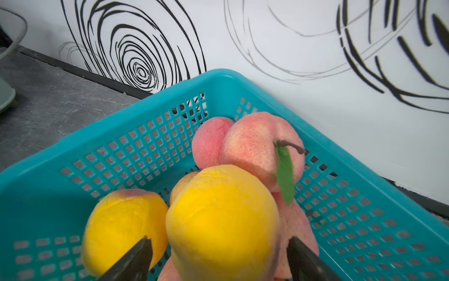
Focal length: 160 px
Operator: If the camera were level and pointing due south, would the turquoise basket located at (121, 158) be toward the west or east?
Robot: East.
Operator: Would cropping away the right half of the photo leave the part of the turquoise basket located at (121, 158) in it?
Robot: Yes.
